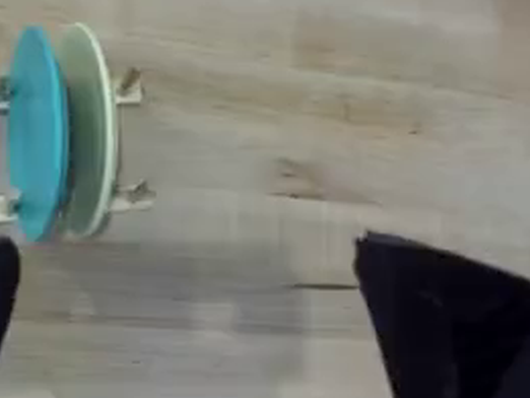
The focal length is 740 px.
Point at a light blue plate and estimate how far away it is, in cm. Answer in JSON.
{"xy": [39, 100], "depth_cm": 37.6}
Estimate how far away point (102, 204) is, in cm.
36.6
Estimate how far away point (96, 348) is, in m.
0.453
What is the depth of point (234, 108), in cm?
49.7
